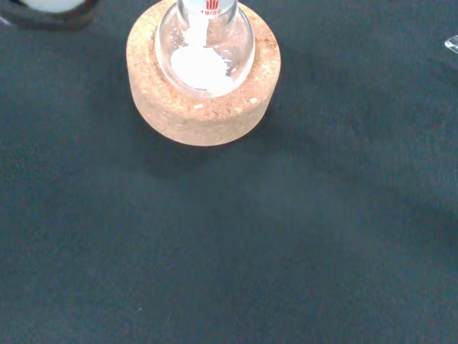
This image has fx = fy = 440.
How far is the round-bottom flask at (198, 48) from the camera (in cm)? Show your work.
Physical size: about 4.9 cm
Edge pixels: (155, 48), (254, 48)
Size in the image = 254 - 155 = 99 px
Depth = focal length * physical size / size in the image = 440 * 4.9 / 99 = 21.8 cm
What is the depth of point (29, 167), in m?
0.217
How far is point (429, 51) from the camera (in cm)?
28.3
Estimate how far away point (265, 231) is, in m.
0.221
